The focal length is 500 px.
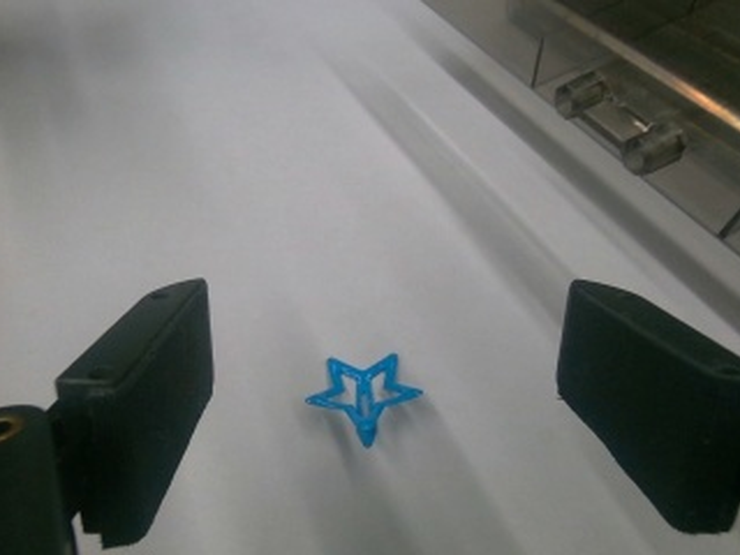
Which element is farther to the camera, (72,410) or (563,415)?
(563,415)

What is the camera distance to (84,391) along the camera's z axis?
58 mm

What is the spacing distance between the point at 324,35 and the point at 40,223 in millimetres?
160

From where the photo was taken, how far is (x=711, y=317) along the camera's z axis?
0.158m

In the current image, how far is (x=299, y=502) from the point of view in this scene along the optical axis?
13.0 centimetres

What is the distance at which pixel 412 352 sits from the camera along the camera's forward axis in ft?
0.505

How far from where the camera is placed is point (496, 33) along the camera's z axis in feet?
0.559

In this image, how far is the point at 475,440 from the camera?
13.9cm

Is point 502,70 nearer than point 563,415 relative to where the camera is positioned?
No

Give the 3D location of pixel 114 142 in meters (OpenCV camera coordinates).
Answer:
(-0.111, -0.059, 0.210)

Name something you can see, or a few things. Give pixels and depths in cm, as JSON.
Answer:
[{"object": "small blue star", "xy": [364, 394], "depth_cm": 14.4}]

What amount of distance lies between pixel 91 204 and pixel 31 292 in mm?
42

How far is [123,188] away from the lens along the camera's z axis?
19.5 cm

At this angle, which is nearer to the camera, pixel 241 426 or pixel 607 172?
pixel 241 426

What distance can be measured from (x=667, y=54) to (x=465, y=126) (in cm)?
7.1

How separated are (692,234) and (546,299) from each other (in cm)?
5.7

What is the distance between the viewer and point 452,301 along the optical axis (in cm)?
16.4

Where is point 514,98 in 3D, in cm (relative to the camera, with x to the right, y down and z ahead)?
(6.1, -7.6, 21.8)
